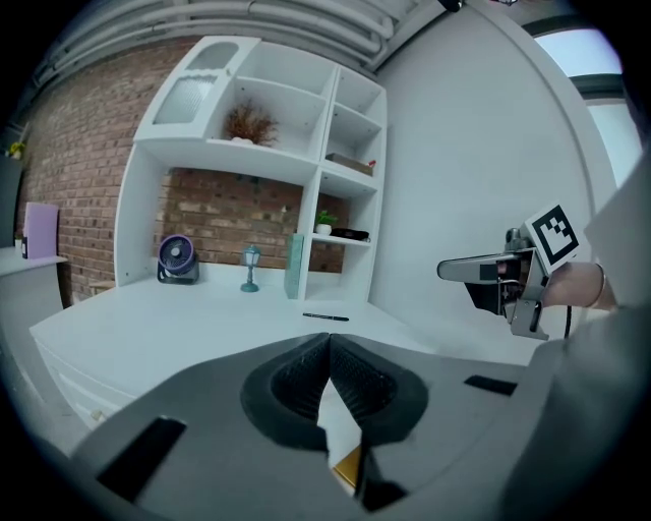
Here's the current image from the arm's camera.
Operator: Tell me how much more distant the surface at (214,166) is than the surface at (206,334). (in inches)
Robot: 9.8 in
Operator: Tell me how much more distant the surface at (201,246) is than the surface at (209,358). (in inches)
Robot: 16.6 in
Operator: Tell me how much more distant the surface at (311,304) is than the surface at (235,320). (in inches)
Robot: 7.5 in
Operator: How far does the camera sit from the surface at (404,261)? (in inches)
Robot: 27.9 in
